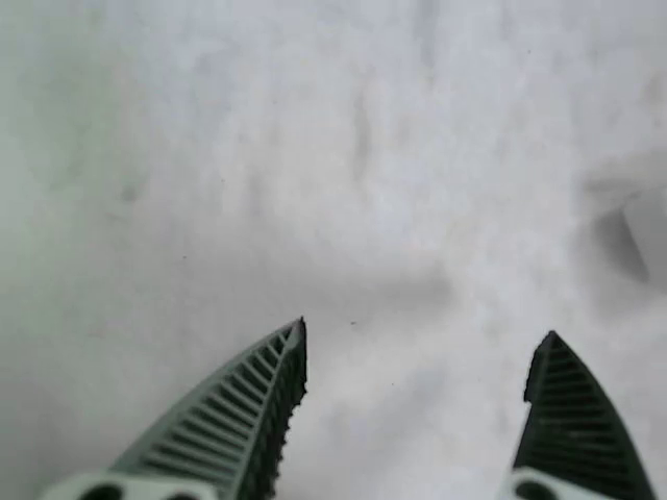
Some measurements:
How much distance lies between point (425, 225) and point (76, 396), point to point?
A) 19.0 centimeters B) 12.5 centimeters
B
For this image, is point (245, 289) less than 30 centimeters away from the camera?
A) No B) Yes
B
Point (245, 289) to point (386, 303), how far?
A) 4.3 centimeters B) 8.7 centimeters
A
